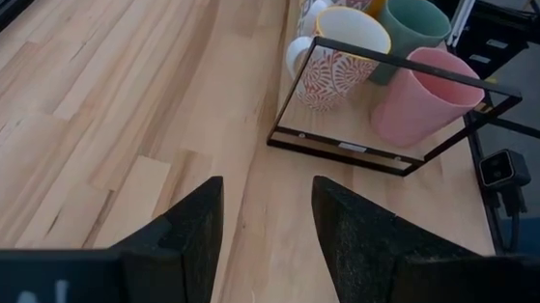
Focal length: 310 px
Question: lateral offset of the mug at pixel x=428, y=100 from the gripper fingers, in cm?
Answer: Right by 18.2 centimetres.

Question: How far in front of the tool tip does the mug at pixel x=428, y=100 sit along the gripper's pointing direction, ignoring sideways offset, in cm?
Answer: 22.4 centimetres.

